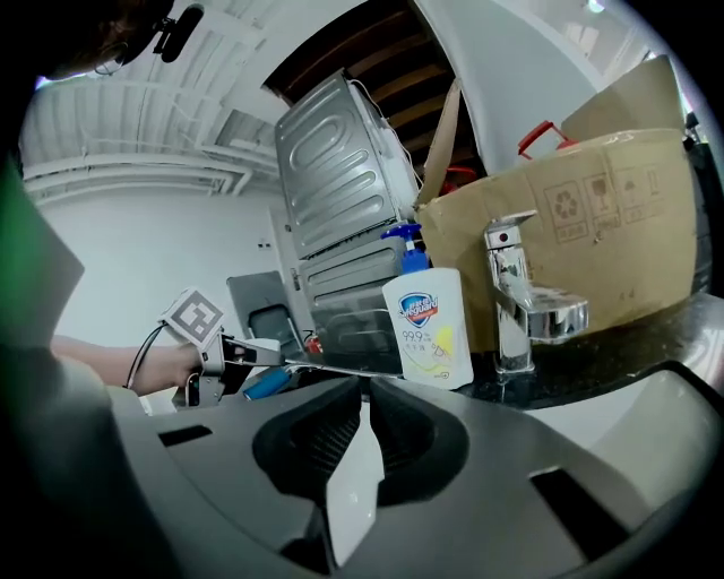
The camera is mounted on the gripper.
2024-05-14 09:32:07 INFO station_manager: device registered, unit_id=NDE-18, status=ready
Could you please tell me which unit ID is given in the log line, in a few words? The unit ID is NDE-18
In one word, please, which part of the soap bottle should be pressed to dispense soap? Pump
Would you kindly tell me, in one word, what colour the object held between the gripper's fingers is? White
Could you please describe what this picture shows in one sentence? A wide-angle gripper view shows a counter with a soap pump bottle, a chrome faucet and an open cardboard box, with a person's arm and a marked device on the left.
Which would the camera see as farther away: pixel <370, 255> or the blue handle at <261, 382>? Pixel <370, 255>
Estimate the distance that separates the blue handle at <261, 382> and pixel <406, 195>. 63.3 cm
